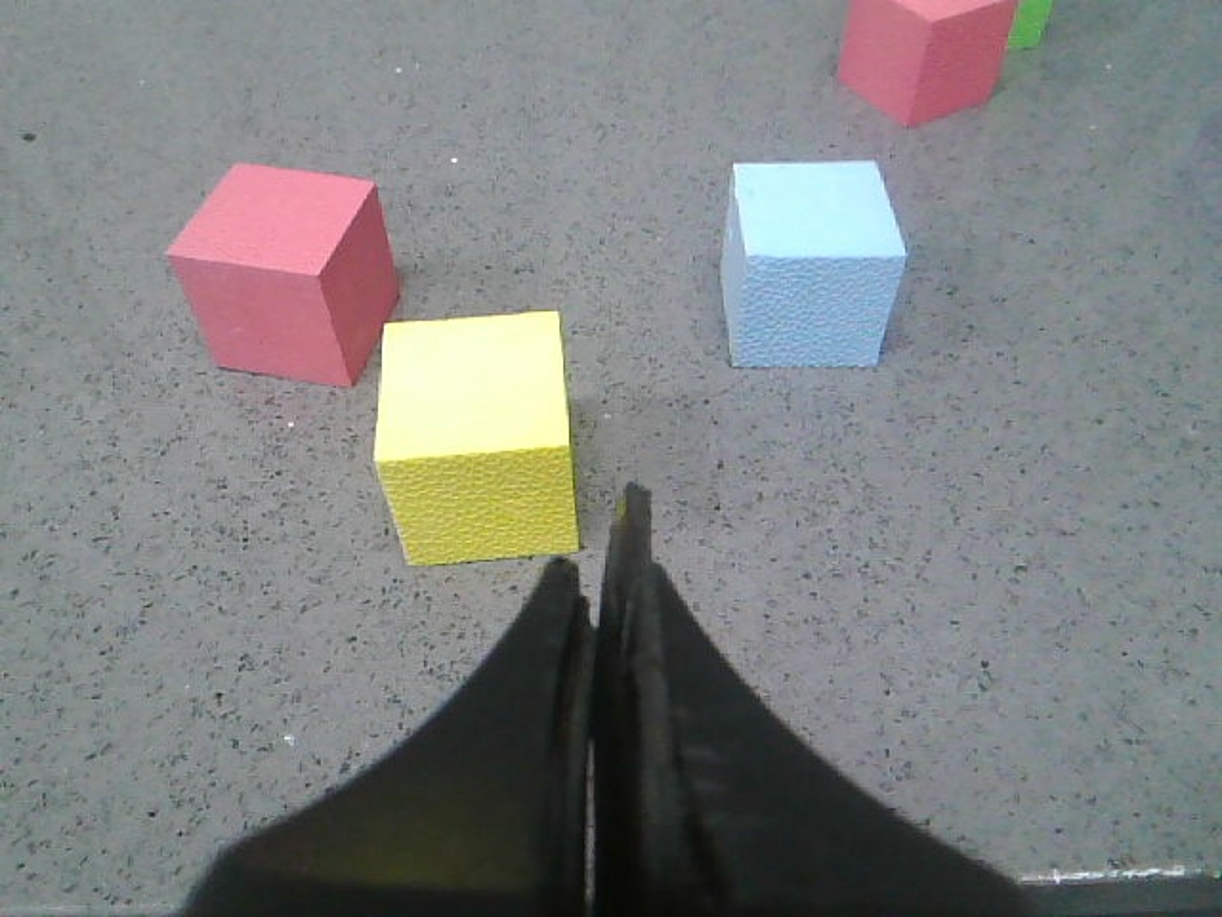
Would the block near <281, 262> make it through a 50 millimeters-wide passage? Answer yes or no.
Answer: No.
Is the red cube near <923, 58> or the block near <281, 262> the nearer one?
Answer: block
